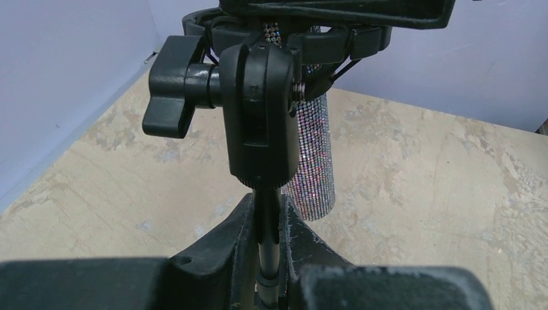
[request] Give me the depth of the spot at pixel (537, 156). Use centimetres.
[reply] It's roughly 43.2 centimetres from the lens.
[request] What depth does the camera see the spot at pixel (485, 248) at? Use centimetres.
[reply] Its depth is about 34.7 centimetres.
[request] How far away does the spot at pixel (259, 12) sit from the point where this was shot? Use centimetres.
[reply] I'd say 11.1 centimetres.
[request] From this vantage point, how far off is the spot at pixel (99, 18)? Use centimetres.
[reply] Close to 49.0 centimetres.
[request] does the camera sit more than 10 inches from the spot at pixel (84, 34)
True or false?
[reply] True.
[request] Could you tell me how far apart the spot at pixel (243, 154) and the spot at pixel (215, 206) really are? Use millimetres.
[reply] About 304 millimetres apart.
